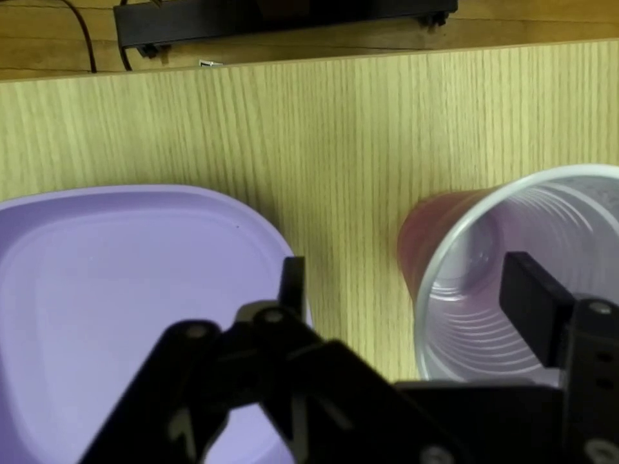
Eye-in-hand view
| real distance the surface at 392,64 to the surface at 155,147 | 12.7 centimeters |
| the surface at 205,285 → the surface at 452,164 length | 14.6 centimeters |
| camera range to the surface at 392,64 | 23.5 centimeters |
| camera-to-surface at 393,245 distance | 25.1 centimeters |
